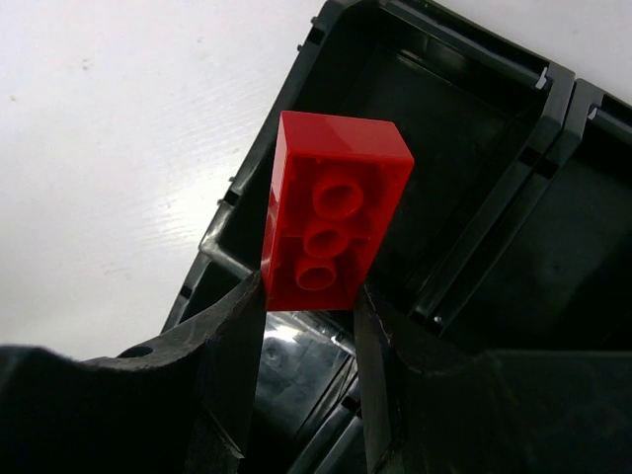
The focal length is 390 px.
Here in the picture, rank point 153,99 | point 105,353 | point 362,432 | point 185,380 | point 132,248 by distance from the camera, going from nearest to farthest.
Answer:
point 185,380 < point 362,432 < point 153,99 < point 132,248 < point 105,353

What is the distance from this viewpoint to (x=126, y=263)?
325mm

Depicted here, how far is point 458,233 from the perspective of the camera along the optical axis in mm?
184

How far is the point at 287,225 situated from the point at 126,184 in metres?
0.257

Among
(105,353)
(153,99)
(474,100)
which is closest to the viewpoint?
(474,100)

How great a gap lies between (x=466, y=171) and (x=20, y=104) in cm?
36.7

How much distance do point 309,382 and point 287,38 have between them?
25.1cm

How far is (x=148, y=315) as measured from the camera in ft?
1.075

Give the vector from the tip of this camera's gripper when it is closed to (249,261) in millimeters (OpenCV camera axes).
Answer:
(-34, -5, 57)

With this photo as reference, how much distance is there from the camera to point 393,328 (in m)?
0.092

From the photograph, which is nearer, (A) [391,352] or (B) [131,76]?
(A) [391,352]

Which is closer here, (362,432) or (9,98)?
(362,432)

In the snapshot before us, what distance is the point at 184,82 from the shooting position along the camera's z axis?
28.7cm

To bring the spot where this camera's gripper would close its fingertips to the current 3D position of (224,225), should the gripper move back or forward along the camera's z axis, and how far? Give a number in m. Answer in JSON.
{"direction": "forward", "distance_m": 0.052}

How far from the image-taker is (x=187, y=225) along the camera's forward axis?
0.305 meters

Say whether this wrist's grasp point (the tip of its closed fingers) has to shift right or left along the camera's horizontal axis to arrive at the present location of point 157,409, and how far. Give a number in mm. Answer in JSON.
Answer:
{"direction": "left", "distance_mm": 18}

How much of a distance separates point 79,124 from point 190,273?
0.195 meters

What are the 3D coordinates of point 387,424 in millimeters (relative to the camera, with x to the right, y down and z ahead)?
(11, 31, 63)

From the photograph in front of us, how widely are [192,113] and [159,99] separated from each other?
0.030 meters

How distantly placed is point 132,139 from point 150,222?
6.7 cm

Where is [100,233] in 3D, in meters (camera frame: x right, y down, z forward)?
(-0.190, -0.001, 0.327)

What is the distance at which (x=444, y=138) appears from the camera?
24.6 cm

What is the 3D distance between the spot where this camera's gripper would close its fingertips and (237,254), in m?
0.070

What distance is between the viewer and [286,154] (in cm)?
9.1

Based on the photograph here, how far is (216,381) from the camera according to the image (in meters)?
0.080

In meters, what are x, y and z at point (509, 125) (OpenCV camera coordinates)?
(0.113, -0.067, 0.234)

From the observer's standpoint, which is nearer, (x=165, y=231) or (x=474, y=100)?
(x=474, y=100)
